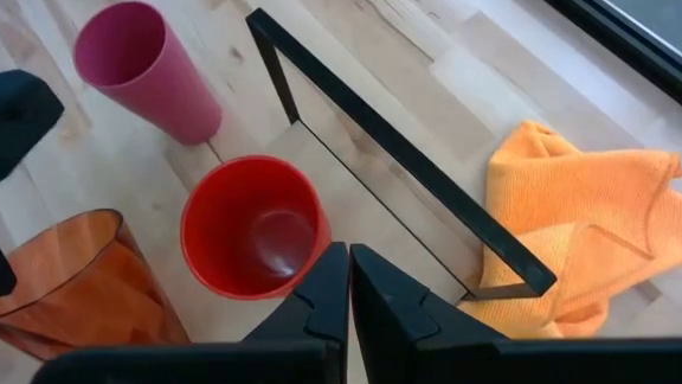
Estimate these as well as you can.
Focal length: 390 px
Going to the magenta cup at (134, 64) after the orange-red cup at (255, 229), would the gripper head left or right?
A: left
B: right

A

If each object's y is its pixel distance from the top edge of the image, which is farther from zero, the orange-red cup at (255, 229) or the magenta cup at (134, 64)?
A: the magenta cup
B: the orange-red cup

B

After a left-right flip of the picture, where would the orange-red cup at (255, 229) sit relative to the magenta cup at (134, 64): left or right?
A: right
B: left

B

